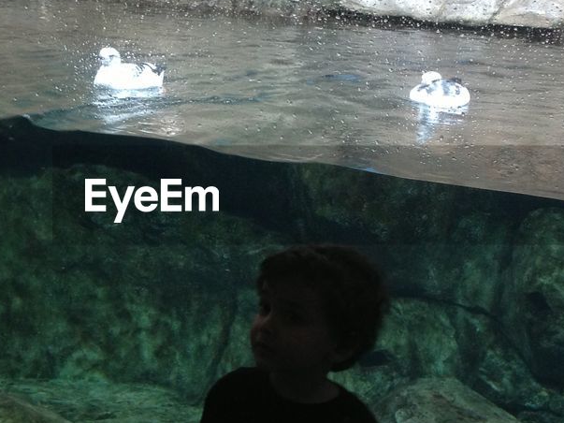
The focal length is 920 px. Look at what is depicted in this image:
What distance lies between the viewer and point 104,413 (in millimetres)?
2882

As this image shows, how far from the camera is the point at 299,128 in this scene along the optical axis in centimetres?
395

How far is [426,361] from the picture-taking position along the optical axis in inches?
102

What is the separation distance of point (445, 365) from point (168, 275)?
85cm

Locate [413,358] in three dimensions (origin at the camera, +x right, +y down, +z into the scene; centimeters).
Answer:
(36, 40, 255)

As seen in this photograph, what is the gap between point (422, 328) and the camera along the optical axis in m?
2.55

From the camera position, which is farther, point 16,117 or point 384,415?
point 16,117

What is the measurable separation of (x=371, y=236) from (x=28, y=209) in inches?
43.8

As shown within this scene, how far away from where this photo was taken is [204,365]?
2.65m

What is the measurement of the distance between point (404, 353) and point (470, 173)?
0.88m

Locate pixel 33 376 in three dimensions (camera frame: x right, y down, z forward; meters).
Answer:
(-0.81, 0.54, 2.97)

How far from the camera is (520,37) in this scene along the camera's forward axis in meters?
8.74

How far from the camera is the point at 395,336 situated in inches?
96.2

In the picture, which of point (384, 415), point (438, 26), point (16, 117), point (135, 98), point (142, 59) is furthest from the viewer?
point (438, 26)

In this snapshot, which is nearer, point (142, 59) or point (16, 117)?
point (16, 117)

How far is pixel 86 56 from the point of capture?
5.70 metres

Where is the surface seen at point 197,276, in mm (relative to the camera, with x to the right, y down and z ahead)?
(-251, 193, 2717)

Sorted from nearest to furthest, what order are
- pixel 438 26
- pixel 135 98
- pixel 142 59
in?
pixel 135 98
pixel 142 59
pixel 438 26

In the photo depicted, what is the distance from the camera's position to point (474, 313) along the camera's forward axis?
2.68 m

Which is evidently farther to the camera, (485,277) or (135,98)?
(135,98)

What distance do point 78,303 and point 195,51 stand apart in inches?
154

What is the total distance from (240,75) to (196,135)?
227 cm

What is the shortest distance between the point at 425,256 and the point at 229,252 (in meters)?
0.55
